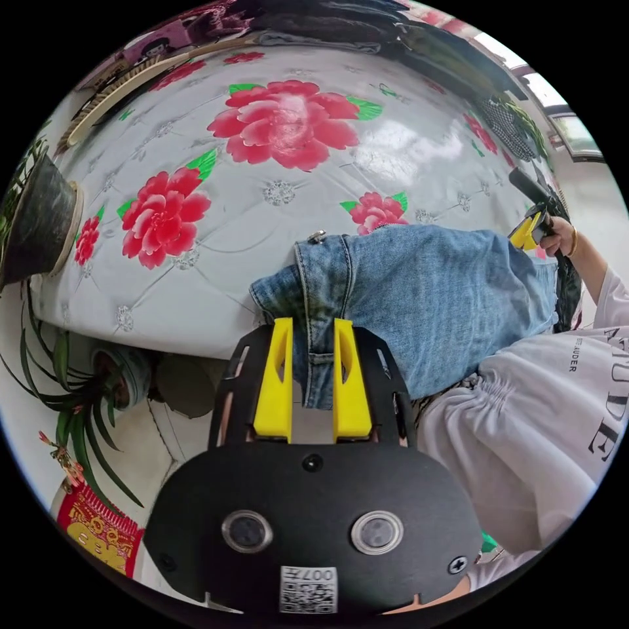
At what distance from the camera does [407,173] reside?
0.656 ft

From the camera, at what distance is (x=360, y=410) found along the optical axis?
0.068m

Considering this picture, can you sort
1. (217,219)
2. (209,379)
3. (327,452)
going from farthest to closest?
(209,379)
(217,219)
(327,452)

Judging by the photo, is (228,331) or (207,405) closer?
(228,331)

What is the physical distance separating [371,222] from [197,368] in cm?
75.6

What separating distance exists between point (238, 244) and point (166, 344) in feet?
0.508

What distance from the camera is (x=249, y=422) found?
0.061 meters

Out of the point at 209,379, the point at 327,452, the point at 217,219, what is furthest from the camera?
the point at 209,379

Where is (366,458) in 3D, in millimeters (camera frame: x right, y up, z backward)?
(15, -43, -46)

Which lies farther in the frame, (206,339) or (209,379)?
(209,379)

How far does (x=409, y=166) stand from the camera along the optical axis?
198mm

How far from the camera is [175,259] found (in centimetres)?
16.5

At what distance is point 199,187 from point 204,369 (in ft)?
2.257

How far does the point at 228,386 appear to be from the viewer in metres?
0.074

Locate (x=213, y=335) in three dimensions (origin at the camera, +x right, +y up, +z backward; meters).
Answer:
(-0.117, -0.019, -0.188)

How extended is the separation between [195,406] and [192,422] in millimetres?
650

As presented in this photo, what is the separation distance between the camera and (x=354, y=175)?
19.0 cm

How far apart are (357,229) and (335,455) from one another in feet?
0.707

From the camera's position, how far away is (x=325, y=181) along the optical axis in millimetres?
185

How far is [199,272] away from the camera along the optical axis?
0.568 ft

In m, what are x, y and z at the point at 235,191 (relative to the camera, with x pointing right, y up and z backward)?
(-0.093, 0.145, -0.169)

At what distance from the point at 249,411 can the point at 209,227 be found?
0.644 ft
